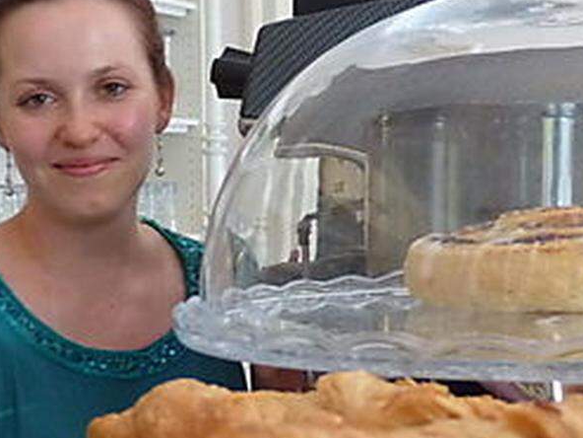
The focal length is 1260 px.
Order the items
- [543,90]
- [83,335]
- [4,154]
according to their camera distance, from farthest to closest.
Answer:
[4,154], [83,335], [543,90]

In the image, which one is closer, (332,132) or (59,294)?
(332,132)

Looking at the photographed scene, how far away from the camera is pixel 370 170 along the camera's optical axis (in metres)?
0.77

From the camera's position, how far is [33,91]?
129 centimetres

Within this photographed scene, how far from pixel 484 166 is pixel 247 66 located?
641mm

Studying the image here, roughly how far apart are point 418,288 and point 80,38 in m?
0.72

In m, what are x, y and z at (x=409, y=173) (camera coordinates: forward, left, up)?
(0.76, -0.07, 0.03)

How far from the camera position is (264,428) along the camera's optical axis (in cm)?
32

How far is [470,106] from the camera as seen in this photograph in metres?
0.76

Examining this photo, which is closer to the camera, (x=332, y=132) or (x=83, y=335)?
(x=332, y=132)

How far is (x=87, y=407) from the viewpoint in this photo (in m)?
1.26

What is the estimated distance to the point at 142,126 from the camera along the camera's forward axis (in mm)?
1319

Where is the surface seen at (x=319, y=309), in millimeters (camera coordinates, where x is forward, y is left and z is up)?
(693, -15, -50)

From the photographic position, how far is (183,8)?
3.43 m

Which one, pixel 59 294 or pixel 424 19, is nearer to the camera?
pixel 424 19

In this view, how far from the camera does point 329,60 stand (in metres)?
0.84

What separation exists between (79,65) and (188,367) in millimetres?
321

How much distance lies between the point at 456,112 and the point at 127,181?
601 millimetres

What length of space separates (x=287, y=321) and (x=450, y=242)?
96 mm

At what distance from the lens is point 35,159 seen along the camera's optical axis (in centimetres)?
130

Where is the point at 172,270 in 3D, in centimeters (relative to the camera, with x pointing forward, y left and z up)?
(140, 13, -6)

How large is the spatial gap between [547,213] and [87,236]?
0.76 metres

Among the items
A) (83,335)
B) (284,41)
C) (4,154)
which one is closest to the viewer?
(284,41)
